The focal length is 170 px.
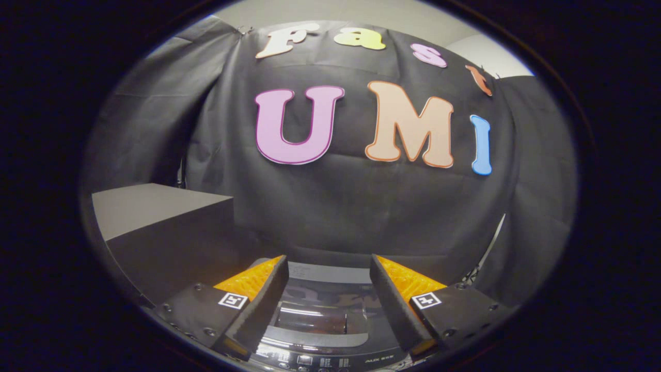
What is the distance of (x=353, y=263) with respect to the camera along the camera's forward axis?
557 millimetres

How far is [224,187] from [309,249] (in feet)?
1.36

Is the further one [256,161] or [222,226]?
[256,161]

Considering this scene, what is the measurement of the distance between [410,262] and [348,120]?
0.60 m

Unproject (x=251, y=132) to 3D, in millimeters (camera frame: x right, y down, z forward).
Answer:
(-289, -241, 501)

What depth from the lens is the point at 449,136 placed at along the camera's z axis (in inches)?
17.41

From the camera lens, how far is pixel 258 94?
45.6cm

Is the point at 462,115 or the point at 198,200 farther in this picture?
the point at 462,115

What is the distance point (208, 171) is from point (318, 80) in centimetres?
53.6

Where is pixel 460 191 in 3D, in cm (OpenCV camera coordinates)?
(46.0, -0.6, 49.3)

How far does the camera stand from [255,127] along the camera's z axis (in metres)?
0.50

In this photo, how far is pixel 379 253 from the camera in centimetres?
54.8

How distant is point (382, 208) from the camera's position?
0.51 meters

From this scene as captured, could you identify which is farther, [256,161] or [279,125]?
[256,161]

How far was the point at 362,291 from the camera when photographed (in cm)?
32.0

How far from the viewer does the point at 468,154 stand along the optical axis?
1.521 ft

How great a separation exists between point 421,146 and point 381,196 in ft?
0.72
